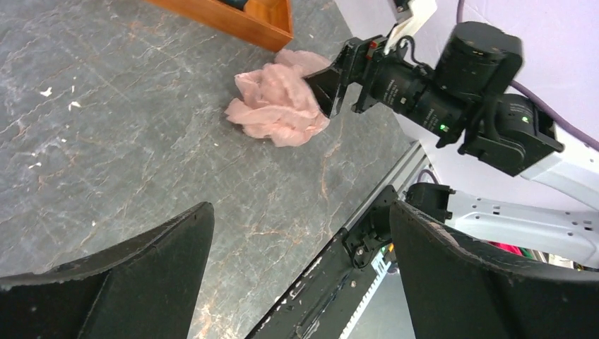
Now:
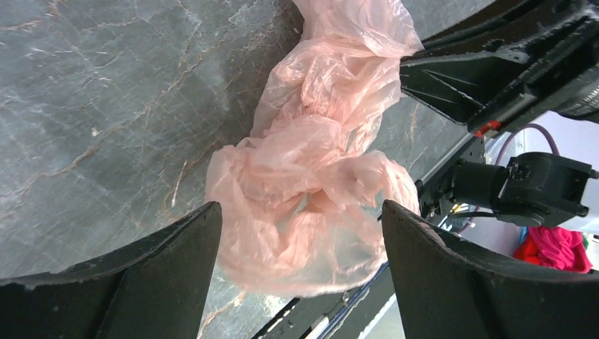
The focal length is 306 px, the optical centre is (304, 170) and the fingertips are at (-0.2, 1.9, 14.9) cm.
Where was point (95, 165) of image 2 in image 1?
[93, 243]
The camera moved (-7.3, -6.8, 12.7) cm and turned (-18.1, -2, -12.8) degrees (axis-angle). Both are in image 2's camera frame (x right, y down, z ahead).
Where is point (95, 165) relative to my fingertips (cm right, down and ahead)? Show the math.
In image 1: (93, 243)
Lens distortion: small
Corrected for the turn = (93, 243) rotated by (18.1, 2, 12.8) degrees = (109, 99)
Disparity in y = 99 - 165 = -66 px
Pixels from centre = 99 - 170 = -71 px
Depth = (focal length × move down - pixels from centre × move ahead) / disparity = (306 × (-6.8) - (-71) × 12.7) / (-66) = (-2080.8 - (-901.7)) / (-66) = -1179.1 / (-66) = 17.9 cm
Right of the camera ≈ -12.4 cm
Down from the camera ≈ -0.3 cm
Offset = (right, down, depth) - fingertips = (-12.4, -0.3, 17.9) - (-0.2, 1.9, 14.9) = (-12.2, -2.2, 3.0) cm
If I closed now, would that point be between the fingertips? no
